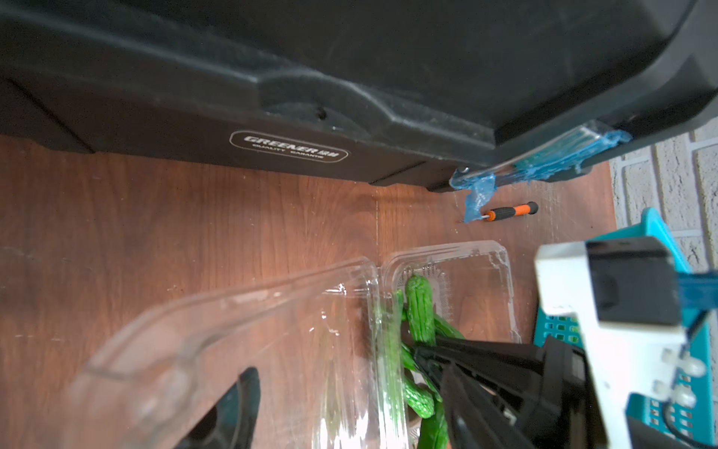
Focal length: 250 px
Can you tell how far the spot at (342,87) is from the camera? Roughly 78 millimeters.
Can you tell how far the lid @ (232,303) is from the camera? Roughly 157 millimeters.
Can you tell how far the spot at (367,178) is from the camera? Roughly 193 millimeters.
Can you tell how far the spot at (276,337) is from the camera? Roughly 168 millimeters.
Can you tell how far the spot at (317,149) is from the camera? Roughly 128 millimeters.
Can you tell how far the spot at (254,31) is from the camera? Roughly 61 millimeters.
